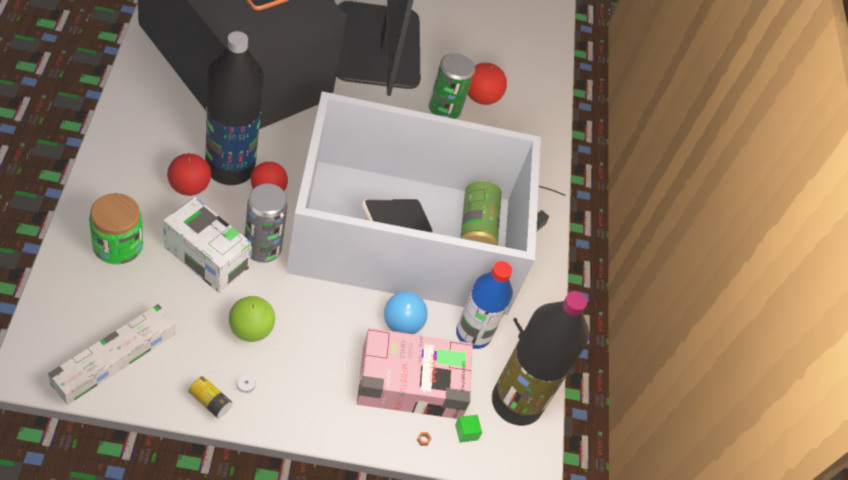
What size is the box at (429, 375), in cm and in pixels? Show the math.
Physical span ≈ 17.0 cm
Endpoints: (361, 366), (470, 381)
Apparent span = √((470 − 361)² + (381 − 366)²) = 110 px
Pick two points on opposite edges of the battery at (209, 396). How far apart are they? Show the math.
Physical span ≈ 6.7 cm
Endpoints: (193, 382), (226, 411)
Apparent span = √((226 − 193)² + (411 − 382)²) = 44 px
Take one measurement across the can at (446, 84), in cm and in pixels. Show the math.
Physical span ≈ 6.3 cm
Endpoints: (435, 81), (468, 90)
Apparent span = √((468 − 435)² + (90 − 81)²) = 34 px
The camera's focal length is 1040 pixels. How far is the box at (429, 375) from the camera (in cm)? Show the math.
Distance from the camera = focal length × physical span ÷ apparent span = 1040 × 17.0 ÷ 110 = 160.7 cm
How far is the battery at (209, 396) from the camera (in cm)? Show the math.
Distance from the camera = focal length × physical span ÷ apparent span = 1040 × 6.7 ÷ 44 = 158.4 cm
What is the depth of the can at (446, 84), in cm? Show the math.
Distance from the camera = focal length × physical span ÷ apparent span = 1040 × 6.3 ÷ 34 = 192.7 cm
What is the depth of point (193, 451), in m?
2.168
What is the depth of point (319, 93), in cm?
193.6
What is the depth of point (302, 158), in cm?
188.1
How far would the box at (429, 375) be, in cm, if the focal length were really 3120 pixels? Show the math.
Distance from the camera = focal length × physical span ÷ apparent span = 3120 × 17.0 ÷ 110 = 482.2 cm
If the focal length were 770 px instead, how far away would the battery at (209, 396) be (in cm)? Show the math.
Distance from the camera = focal length × physical span ÷ apparent span = 770 × 6.7 ÷ 44 = 117.2 cm
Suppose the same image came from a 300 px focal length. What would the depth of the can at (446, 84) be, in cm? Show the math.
Distance from the camera = focal length × physical span ÷ apparent span = 300 × 6.3 ÷ 34 = 55.6 cm
